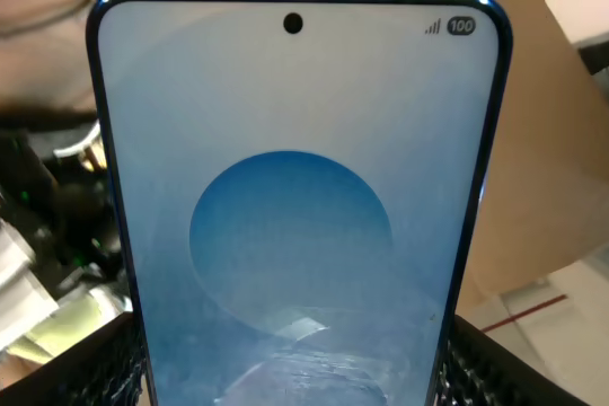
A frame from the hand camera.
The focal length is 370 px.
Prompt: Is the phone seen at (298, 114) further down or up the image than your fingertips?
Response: up

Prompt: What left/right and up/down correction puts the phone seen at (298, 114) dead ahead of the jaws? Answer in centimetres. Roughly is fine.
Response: 0 right / 6 up

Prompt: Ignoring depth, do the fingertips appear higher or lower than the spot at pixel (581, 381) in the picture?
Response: higher

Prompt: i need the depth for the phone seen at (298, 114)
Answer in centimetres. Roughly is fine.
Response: 7

